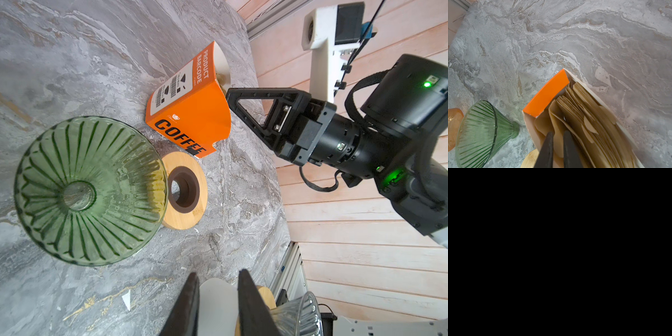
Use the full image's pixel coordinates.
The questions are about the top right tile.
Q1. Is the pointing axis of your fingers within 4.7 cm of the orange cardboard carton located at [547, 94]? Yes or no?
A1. Yes

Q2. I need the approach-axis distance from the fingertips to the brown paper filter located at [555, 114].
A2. I'd say 1.9 cm.

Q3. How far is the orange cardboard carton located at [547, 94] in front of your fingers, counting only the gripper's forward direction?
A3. Approx. 2.7 cm.

